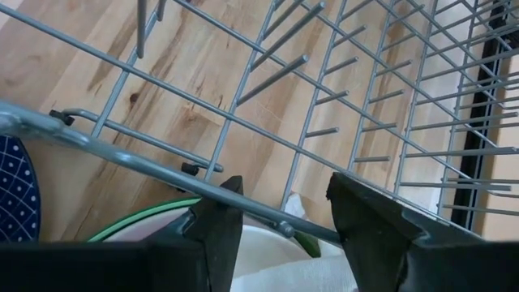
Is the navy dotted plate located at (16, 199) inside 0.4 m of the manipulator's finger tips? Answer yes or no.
yes
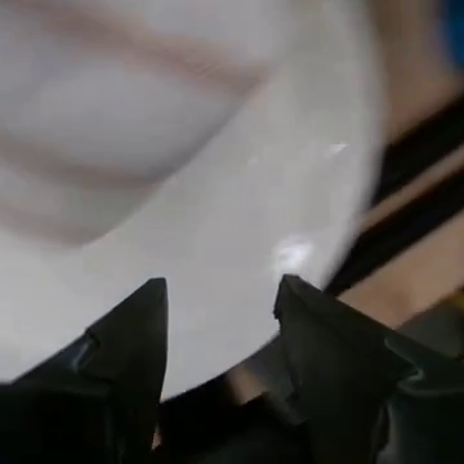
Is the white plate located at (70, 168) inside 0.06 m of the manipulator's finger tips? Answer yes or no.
no
